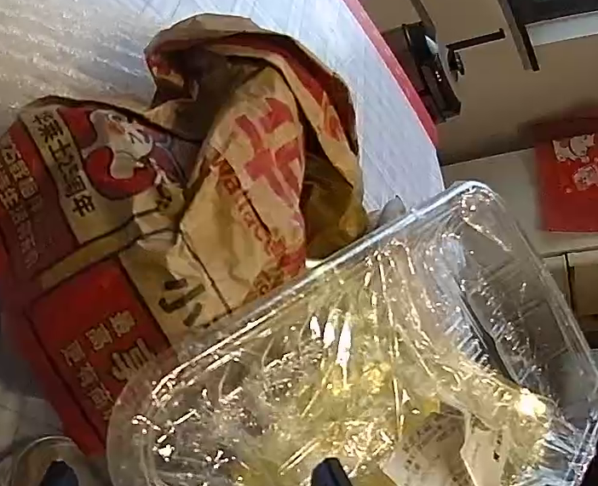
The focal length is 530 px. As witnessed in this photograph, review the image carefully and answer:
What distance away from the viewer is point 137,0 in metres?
0.231

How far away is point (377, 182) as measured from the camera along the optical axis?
443mm

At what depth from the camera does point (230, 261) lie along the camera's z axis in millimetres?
111

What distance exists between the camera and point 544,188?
1667mm

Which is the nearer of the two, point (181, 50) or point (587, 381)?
point (181, 50)

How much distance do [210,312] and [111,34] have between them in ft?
0.302

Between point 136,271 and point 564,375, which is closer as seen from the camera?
point 136,271

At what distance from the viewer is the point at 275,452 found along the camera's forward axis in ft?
0.420

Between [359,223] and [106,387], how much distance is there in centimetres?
11.8

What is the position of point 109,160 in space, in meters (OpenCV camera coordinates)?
(-0.040, -0.019, 0.107)

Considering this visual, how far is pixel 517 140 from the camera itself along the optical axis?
194.6 cm

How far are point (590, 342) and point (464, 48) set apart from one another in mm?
1304

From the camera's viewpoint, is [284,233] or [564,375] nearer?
[284,233]

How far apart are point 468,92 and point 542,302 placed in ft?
5.707

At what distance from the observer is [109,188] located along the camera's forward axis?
10.4cm

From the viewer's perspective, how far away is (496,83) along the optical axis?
1714 mm

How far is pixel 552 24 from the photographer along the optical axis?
154.0cm

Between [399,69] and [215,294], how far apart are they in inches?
22.72

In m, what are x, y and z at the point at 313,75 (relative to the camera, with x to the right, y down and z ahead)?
(0.006, -0.049, 0.149)

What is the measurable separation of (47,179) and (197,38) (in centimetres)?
5.5

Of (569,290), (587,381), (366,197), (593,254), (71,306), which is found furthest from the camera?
(569,290)

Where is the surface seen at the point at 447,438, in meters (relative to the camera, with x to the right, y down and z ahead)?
(0.049, 0.059, 0.154)

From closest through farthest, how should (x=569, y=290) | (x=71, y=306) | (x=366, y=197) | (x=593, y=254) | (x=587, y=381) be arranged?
(x=71, y=306) < (x=587, y=381) < (x=366, y=197) < (x=593, y=254) < (x=569, y=290)
